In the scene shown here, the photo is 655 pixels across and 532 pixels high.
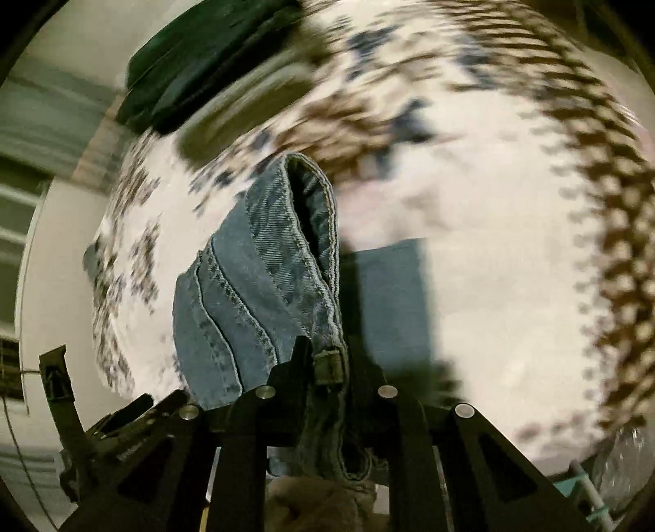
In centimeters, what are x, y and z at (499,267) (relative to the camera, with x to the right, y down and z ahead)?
(11.4, -0.7, 13.7)

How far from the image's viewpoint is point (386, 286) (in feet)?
0.575

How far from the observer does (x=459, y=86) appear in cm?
14.8

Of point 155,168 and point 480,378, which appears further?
point 155,168

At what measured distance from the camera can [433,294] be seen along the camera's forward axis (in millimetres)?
160

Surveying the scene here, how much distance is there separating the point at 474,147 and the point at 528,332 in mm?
137

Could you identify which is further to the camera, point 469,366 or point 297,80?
point 297,80

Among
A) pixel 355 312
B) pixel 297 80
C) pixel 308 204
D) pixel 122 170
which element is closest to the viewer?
pixel 308 204

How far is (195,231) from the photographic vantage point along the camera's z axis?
1.008 feet

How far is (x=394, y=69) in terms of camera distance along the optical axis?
0.596ft

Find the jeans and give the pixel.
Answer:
(262, 287)

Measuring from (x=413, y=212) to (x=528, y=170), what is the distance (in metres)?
0.097

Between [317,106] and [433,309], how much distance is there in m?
0.231

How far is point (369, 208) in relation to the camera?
0.184 meters

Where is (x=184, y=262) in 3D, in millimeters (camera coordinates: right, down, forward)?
(-199, -20, 316)

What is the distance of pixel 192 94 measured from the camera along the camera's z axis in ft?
0.857

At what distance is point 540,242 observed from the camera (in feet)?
0.396

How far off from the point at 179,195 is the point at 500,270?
450mm
